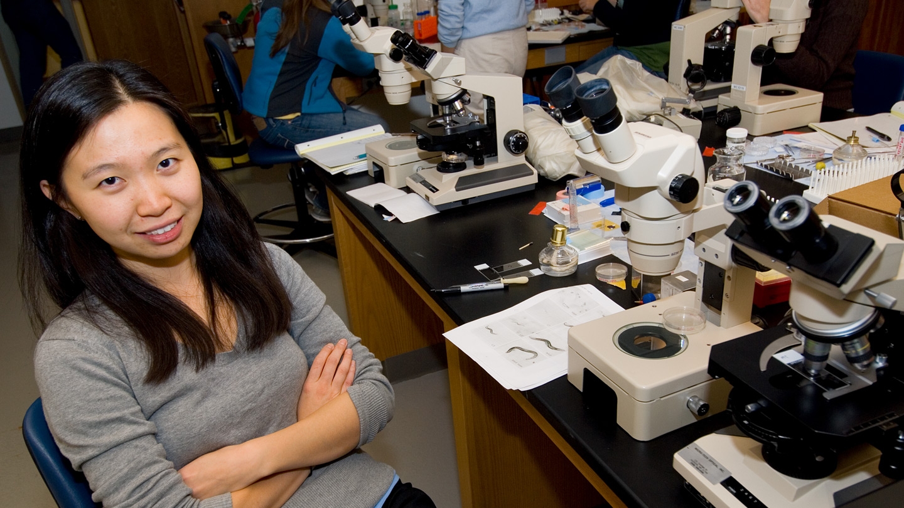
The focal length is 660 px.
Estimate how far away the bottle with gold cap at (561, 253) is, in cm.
139.7
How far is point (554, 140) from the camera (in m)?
1.85
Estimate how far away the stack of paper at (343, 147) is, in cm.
223.2
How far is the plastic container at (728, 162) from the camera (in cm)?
176.2
